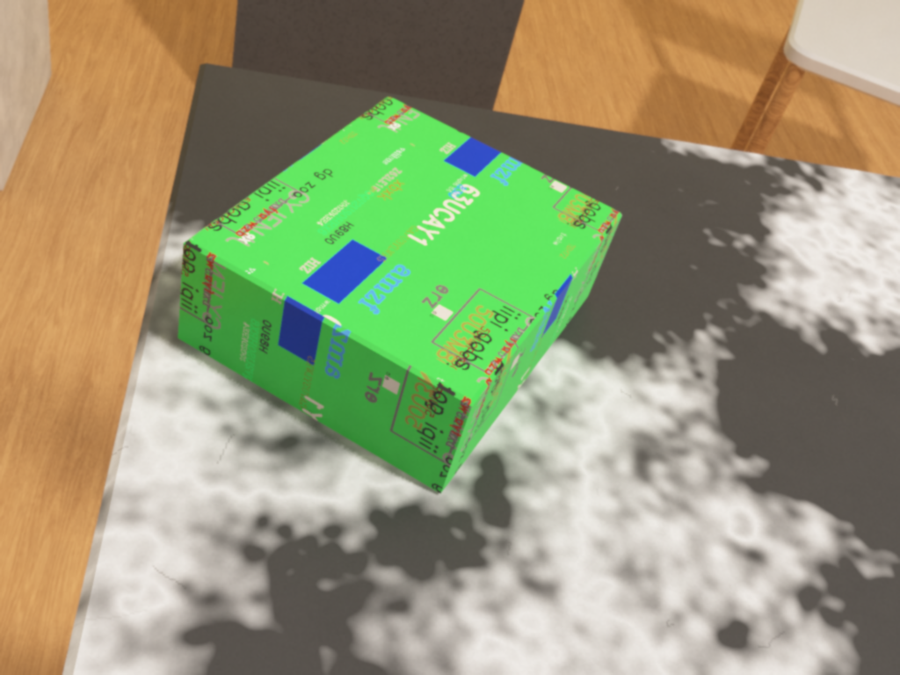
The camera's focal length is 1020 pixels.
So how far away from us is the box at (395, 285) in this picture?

Around 21.4 centimeters.

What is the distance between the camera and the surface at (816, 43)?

Around 158.5 centimeters.

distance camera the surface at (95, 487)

Around 127.3 centimeters.

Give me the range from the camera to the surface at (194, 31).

Around 208.8 centimeters.

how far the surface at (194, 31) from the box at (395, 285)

Around 203.6 centimeters.

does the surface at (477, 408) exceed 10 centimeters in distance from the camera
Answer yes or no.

Yes.

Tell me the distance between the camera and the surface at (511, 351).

Around 20.8 centimeters.

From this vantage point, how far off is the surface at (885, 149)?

Around 239.1 centimeters.

